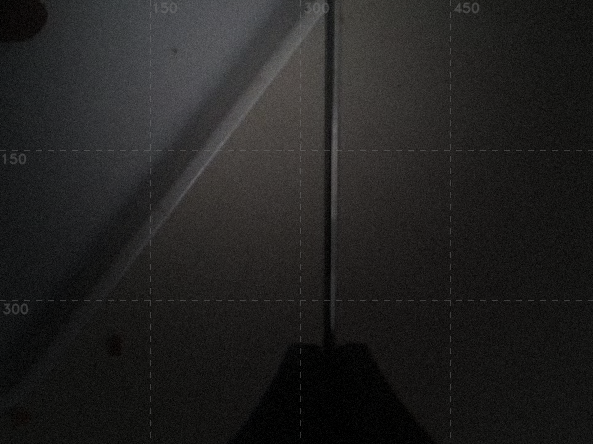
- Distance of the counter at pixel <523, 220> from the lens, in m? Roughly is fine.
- 0.26 m
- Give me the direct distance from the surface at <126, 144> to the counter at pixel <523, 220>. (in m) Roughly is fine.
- 0.17 m
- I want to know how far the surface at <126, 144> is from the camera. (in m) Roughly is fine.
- 0.26 m
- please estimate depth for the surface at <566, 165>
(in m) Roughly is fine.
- 0.26 m
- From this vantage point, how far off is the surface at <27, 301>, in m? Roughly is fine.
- 0.26 m
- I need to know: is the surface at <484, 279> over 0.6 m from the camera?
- no
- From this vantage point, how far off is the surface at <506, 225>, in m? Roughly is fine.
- 0.26 m
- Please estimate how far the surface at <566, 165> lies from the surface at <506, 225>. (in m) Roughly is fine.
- 0.04 m
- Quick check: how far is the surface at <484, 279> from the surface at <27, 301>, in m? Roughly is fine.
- 0.19 m
